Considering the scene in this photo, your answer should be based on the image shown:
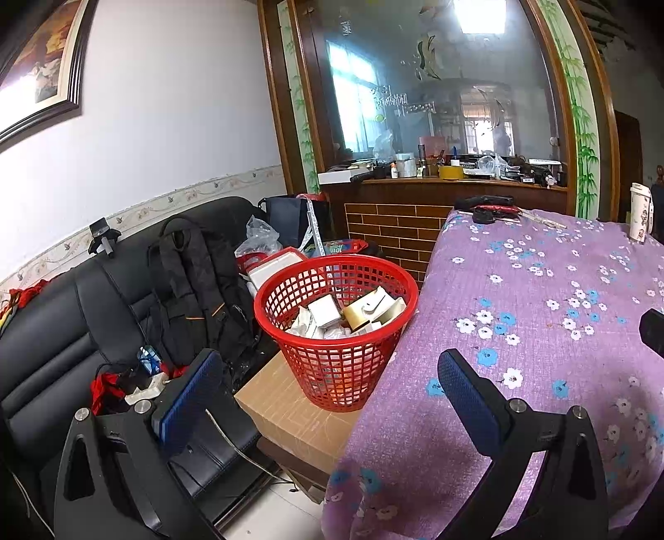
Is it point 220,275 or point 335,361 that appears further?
point 220,275

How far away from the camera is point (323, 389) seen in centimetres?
31.3

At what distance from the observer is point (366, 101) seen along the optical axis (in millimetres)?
1136

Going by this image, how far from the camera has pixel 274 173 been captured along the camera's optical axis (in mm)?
1655

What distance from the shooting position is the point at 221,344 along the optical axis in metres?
0.731

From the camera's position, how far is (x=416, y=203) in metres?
1.041

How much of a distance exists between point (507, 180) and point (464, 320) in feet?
2.972

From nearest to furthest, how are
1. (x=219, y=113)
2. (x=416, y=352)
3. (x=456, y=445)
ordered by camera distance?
(x=456, y=445) → (x=416, y=352) → (x=219, y=113)

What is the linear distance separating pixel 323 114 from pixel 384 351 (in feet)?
4.424

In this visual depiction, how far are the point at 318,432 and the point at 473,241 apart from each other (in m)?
0.476

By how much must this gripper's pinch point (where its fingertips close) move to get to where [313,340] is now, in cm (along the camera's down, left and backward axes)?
(2.8, 1.6, -11.5)

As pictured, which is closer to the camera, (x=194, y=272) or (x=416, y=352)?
(x=416, y=352)

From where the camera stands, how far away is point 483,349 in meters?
0.226

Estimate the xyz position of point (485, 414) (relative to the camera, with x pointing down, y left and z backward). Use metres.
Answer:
(0.044, -0.050, -0.062)

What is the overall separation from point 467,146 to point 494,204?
0.508 m

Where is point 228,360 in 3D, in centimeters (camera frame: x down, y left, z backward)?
(25.9, 31.8, -71.9)

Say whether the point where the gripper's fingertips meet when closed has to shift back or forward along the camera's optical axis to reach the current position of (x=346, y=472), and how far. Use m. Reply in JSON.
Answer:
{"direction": "forward", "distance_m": 0.028}

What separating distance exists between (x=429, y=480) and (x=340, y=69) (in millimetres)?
1650

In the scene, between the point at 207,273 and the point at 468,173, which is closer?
the point at 207,273

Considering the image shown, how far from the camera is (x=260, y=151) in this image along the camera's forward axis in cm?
152.0

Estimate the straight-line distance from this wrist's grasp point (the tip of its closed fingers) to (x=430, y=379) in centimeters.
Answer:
13.3

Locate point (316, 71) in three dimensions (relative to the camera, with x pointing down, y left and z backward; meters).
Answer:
(-1.153, 0.081, -1.094)

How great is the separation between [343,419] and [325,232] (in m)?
1.109

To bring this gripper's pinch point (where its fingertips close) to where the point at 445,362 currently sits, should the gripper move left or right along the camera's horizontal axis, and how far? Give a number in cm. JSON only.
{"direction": "right", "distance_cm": 5.1}

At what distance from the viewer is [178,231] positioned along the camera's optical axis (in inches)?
28.34

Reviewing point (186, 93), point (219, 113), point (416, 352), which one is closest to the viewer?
point (416, 352)

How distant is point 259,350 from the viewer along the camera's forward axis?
72.8cm
